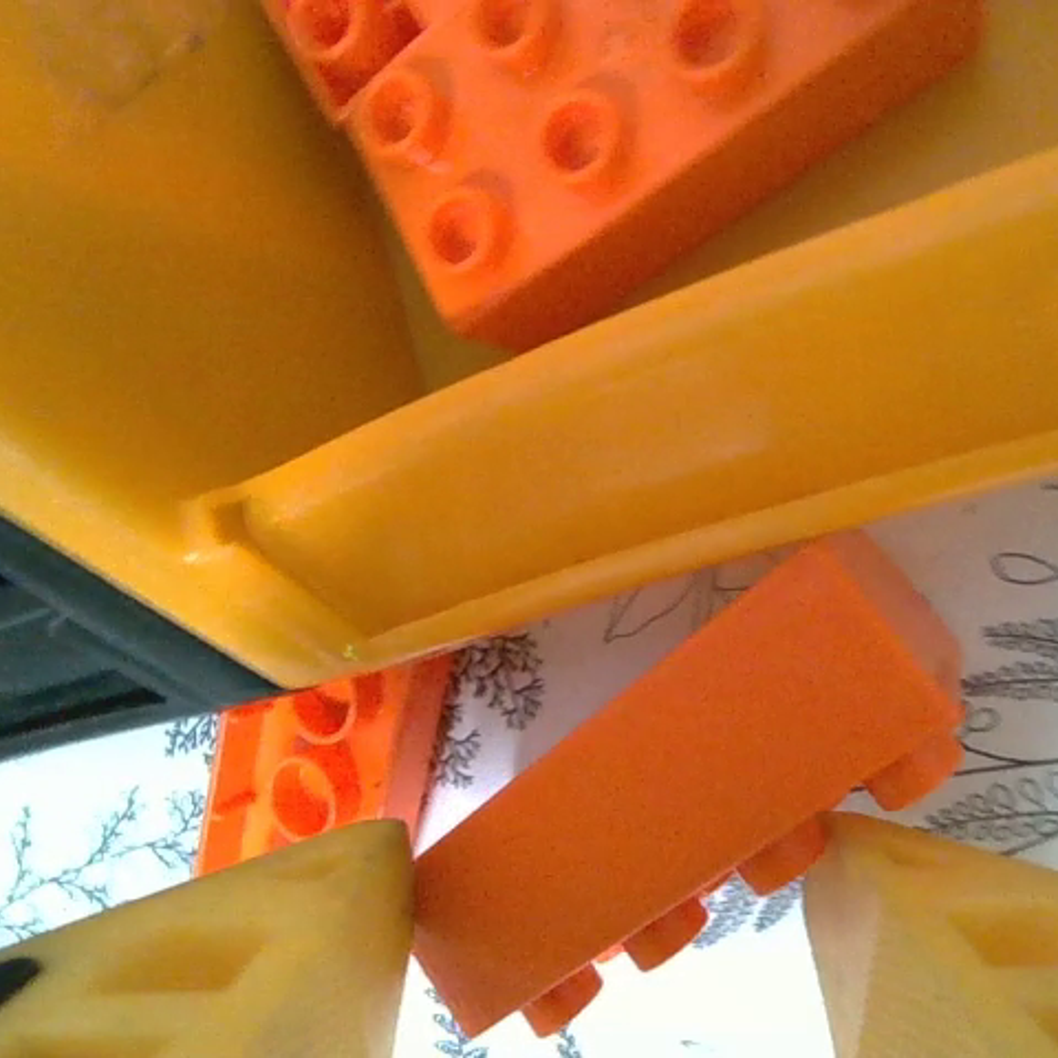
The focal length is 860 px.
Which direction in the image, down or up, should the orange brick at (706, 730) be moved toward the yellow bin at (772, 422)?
up
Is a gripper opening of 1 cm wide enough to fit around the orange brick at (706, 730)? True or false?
false
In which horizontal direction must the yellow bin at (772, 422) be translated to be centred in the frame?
left
